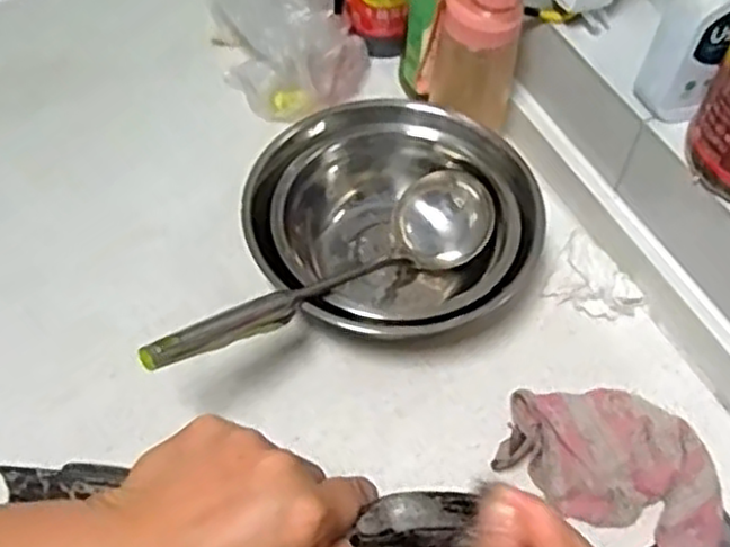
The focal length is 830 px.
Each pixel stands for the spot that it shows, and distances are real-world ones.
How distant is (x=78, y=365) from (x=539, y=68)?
1.604 feet

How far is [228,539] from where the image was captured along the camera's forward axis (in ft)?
1.050

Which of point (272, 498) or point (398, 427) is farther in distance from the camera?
point (398, 427)

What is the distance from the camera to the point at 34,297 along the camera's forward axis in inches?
29.58

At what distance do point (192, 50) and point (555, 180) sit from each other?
16.25 inches

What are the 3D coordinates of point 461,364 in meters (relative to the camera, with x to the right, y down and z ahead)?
(0.080, 0.076, 0.689)

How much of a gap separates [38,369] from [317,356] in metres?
0.231

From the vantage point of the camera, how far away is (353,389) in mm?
680

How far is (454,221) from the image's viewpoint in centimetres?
74.3

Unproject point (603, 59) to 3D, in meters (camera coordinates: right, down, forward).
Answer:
(0.208, -0.187, 0.733)

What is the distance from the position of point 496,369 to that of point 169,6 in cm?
55.6

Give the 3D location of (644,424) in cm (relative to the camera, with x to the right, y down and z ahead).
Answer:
(21.7, 11.8, 63.5)

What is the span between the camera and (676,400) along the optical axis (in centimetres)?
67.9

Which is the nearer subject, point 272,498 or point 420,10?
point 272,498

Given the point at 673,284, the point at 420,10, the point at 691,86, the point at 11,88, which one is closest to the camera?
the point at 691,86

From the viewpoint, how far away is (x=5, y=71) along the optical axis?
2.940 feet

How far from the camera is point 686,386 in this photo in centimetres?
68.7

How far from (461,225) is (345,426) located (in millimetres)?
208

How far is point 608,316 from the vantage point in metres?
0.722

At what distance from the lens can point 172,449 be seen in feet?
1.140

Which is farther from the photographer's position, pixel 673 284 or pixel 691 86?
pixel 673 284

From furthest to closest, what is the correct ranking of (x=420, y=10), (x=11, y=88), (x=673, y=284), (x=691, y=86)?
(x=11, y=88) → (x=420, y=10) → (x=673, y=284) → (x=691, y=86)

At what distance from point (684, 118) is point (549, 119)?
14.4 centimetres
